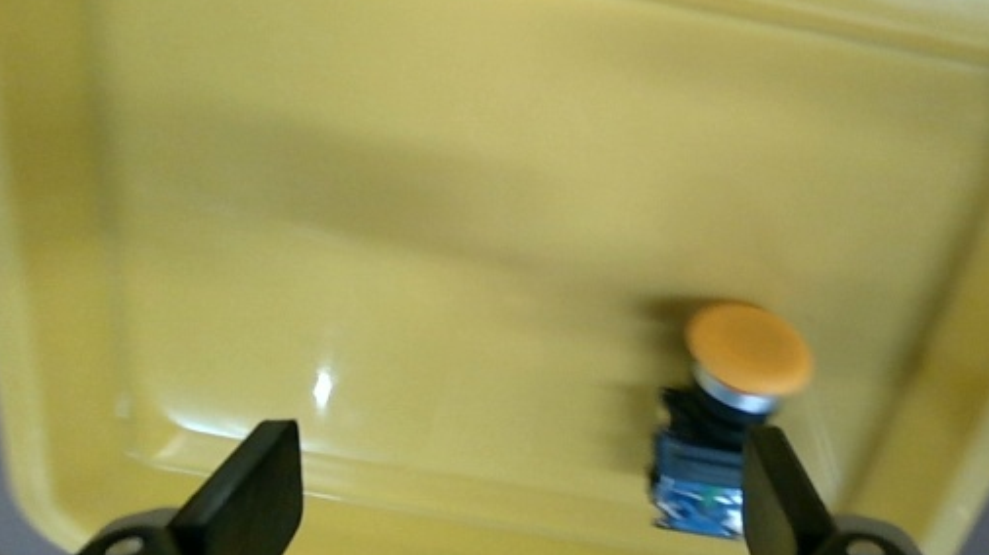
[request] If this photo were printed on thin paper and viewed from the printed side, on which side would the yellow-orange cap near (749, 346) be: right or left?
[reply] right
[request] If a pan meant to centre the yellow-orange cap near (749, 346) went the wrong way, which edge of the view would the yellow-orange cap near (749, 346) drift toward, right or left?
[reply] right
